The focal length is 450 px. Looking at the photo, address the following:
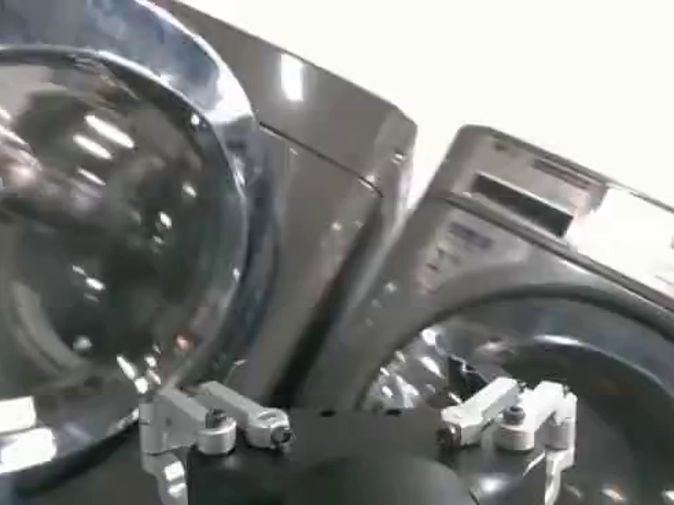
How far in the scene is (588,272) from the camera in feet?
1.992

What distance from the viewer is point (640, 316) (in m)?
0.584

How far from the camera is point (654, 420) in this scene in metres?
0.576

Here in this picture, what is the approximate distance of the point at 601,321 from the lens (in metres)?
0.599

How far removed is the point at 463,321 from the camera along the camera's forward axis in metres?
0.634

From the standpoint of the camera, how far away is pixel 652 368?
57.8 centimetres
